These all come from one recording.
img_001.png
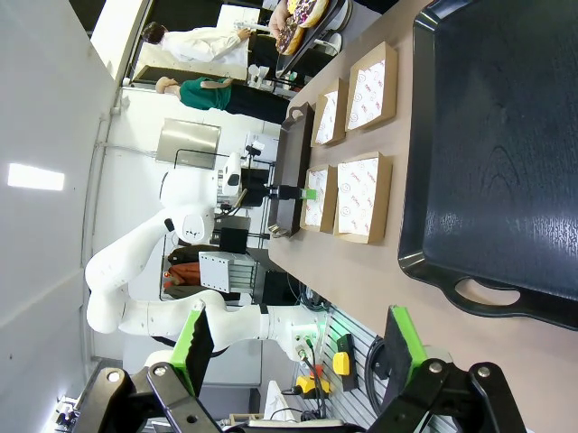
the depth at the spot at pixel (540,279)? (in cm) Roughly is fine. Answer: Approximately 23 centimetres.
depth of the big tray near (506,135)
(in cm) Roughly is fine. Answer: About 28 centimetres from the camera.
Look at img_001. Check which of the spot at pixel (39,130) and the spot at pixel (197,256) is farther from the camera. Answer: The more distant is the spot at pixel (197,256).
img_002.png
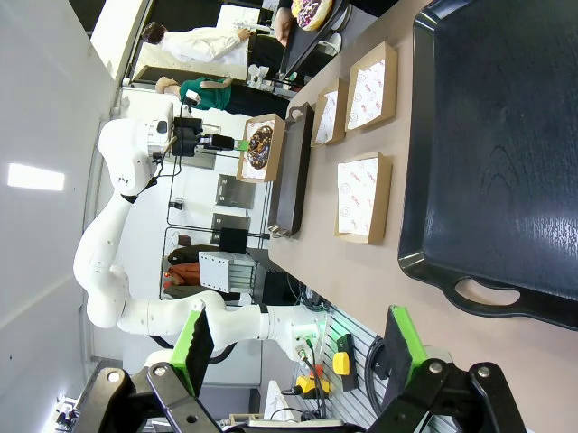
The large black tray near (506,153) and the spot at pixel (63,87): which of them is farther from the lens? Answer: The spot at pixel (63,87) sits farther back.
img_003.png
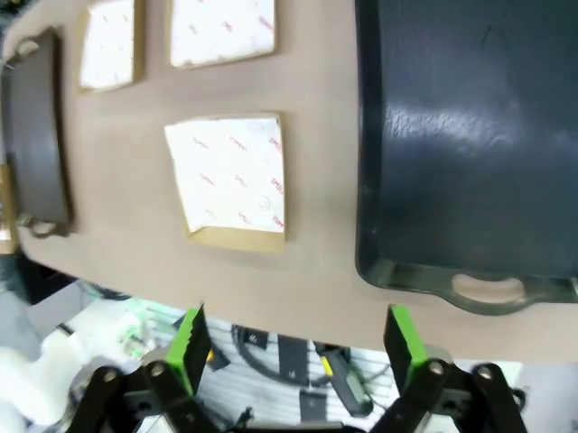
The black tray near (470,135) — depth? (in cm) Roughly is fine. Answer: Roughly 26 centimetres from the viewpoint.
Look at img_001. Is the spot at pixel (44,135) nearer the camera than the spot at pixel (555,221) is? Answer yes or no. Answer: no
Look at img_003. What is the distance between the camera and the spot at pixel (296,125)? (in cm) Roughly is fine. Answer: Approximately 32 centimetres.
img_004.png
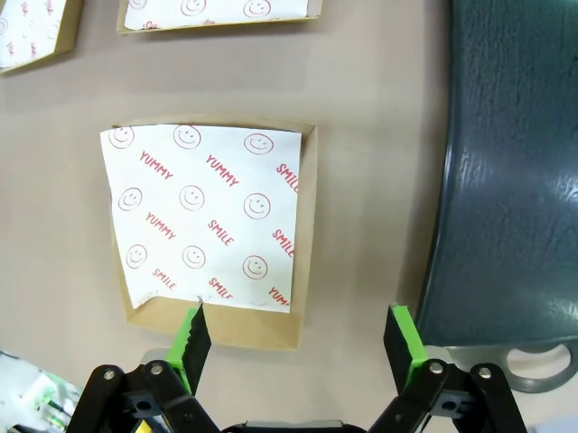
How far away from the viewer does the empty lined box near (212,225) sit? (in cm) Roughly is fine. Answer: I'd estimate 22 centimetres.
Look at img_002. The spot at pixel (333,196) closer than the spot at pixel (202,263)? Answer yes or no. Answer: yes
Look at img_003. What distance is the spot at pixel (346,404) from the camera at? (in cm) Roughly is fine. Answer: Depth: 57 centimetres.
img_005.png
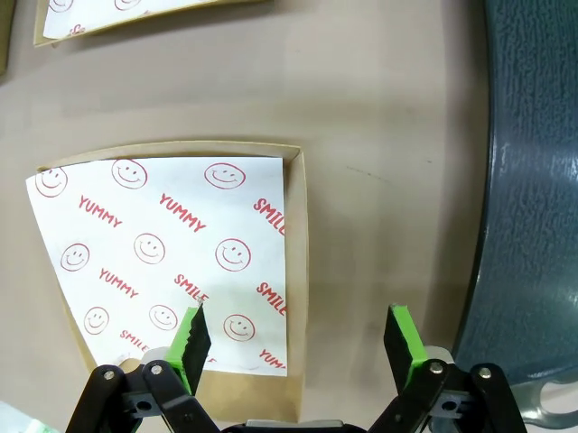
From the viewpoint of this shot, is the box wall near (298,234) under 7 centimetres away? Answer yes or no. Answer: no
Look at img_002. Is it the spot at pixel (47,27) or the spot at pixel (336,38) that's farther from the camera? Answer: The spot at pixel (336,38) sits farther back.
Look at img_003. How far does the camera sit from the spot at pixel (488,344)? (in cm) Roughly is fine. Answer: The spot at pixel (488,344) sits about 33 centimetres away.
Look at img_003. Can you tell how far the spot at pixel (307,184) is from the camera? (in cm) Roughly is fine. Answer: Maybe 34 centimetres.
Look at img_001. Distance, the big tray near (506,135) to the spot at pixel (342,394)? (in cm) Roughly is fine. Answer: Best guess: 78 centimetres.
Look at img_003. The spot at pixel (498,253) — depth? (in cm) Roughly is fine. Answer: The spot at pixel (498,253) sits about 29 centimetres away.
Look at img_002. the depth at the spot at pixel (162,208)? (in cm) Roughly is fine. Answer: Depth: 422 centimetres.
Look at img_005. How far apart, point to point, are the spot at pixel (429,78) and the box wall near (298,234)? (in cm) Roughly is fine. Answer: Close to 10 centimetres.
